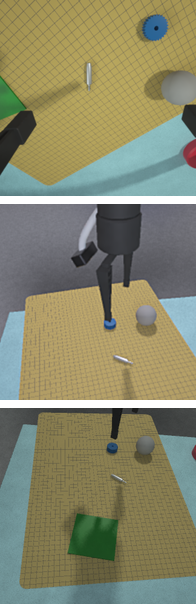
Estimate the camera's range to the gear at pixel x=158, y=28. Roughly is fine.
~20 cm
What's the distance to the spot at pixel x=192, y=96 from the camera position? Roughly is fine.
~21 cm
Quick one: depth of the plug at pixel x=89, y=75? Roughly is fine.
~25 cm
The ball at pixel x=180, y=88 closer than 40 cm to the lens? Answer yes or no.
yes
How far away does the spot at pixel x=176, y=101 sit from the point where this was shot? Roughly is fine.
~22 cm
